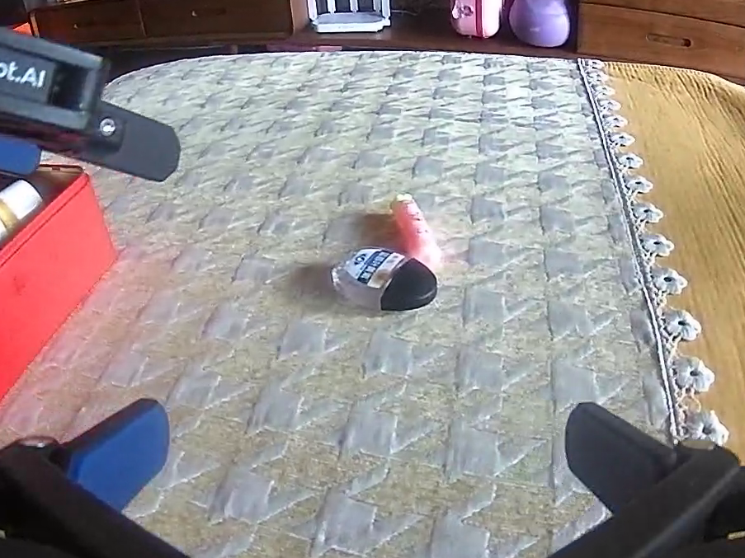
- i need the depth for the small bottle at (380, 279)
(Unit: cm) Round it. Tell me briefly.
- The small bottle at (380, 279) lies at roughly 31 cm from the camera.
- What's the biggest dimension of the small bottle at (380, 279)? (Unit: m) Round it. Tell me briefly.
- The longest visible dimension of the small bottle at (380, 279) is 0.05 m.
